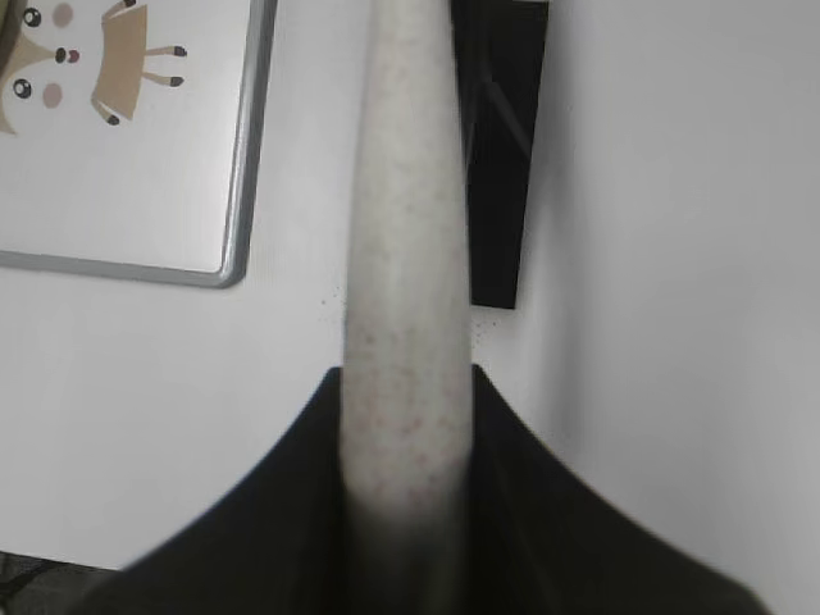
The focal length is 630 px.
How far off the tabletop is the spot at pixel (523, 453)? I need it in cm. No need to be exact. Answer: around 23cm
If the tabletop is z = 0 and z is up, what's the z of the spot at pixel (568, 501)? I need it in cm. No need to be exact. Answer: around 24cm
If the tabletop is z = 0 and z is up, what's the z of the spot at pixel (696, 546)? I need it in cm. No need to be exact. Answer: around 0cm
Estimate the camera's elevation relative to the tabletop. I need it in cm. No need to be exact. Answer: around 32cm
